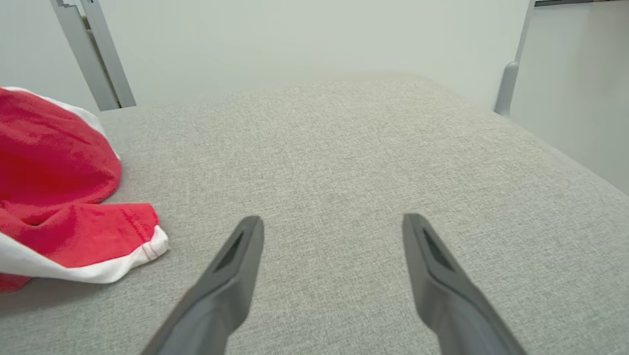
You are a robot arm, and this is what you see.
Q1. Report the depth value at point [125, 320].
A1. Approximately 7.8 inches.

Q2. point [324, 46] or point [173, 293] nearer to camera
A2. Pretty sure it's point [173, 293].

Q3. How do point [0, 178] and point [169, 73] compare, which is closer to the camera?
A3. Point [0, 178] is nearer.

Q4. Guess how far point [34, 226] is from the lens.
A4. It's 8.4 inches away.

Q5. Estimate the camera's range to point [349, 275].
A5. It's about 8.7 inches away.

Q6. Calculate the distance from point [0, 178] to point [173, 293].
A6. That's roughly 5.8 inches.

